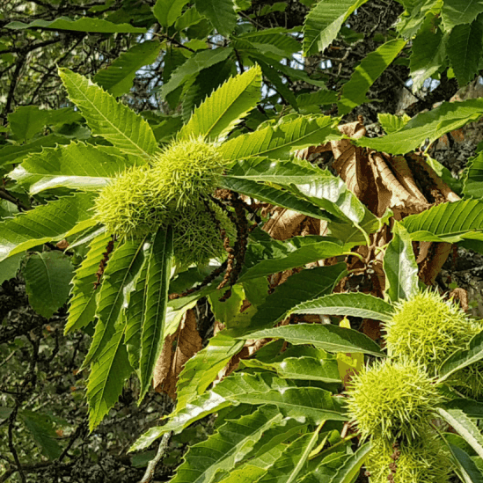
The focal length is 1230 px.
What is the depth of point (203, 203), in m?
0.84
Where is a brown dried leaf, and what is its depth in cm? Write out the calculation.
Pixel: (177, 354)
Edges: (159, 393), (193, 311)
Apparent span = √((193 − 159)² + (393 − 311)²) = 89 px
True span ≈ 7.5 cm
Distance from the camera = focal length × true span ÷ apparent span = 1230 × 7.5 ÷ 89 = 103.7 cm
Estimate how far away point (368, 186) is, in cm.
103.4
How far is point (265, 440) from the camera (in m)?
0.87
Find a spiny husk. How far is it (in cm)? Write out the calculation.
Pixel: (392, 401)
Edges: (348, 402), (440, 400)
Apparent span = √((440 − 348)² + (402 − 400)²) = 92 px
True span ≈ 5.9 cm
Distance from the camera = focal length × true span ÷ apparent span = 1230 × 5.9 ÷ 92 = 78.9 cm
